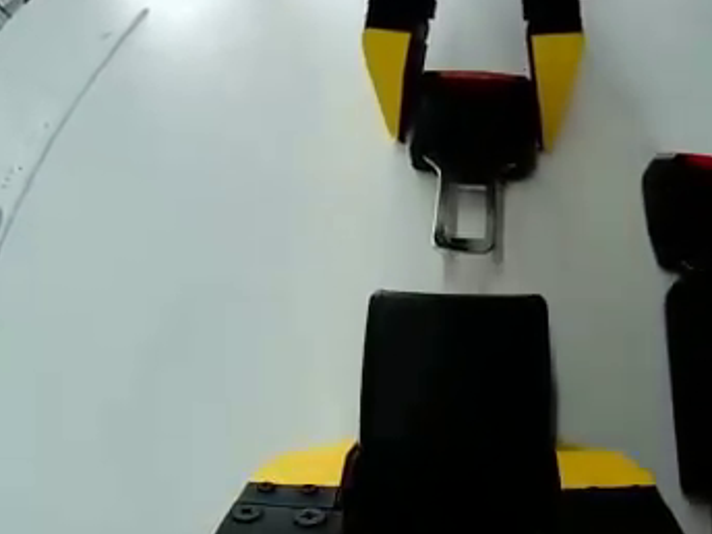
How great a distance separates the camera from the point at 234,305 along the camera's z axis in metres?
0.164

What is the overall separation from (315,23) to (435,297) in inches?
8.51

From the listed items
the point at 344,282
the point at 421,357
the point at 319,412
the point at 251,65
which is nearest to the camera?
the point at 421,357

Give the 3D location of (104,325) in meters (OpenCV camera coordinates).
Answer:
(-0.114, 0.028, 0.172)

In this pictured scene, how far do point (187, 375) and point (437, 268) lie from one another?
0.102 meters

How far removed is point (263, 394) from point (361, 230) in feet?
0.233

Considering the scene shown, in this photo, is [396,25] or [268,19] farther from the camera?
[268,19]

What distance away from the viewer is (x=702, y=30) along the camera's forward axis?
0.642ft

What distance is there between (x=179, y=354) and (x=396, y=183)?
0.111m

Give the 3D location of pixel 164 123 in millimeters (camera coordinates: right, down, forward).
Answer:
(-114, -79, 227)

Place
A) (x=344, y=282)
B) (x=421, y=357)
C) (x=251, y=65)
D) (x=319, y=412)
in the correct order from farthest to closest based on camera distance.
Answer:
(x=251, y=65) > (x=344, y=282) > (x=319, y=412) > (x=421, y=357)

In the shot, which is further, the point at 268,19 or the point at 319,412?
the point at 268,19

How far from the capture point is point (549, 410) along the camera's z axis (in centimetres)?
9.6

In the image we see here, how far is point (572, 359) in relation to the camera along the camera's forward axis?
0.129m

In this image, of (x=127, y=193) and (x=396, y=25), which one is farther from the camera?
(x=127, y=193)

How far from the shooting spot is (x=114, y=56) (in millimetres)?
292

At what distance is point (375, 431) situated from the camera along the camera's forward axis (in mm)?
102

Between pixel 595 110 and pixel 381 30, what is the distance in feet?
0.354

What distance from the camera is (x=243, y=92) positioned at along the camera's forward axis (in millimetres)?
225

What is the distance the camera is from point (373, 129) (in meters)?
0.192

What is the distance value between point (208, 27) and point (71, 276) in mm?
199

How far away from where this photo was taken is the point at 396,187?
17.4 centimetres

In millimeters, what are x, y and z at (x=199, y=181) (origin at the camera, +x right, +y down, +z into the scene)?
(-76, -39, 198)
